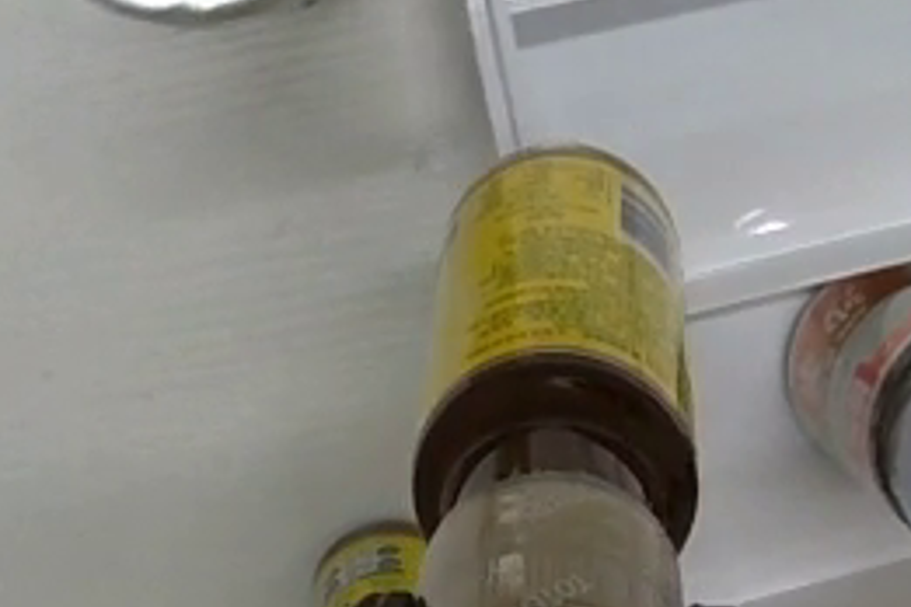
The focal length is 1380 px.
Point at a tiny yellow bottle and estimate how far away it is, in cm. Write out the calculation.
Location: (556, 298)
Edges: (417, 488), (696, 488)
Span in pixels = 696 - 417 = 279 px
True span ≈ 3.6 cm
Distance = focal length · true span / span in pixels = 1380 · 3.6 / 279 = 17.8 cm
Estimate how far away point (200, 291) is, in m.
0.363
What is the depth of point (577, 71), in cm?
35.3
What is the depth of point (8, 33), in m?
0.336
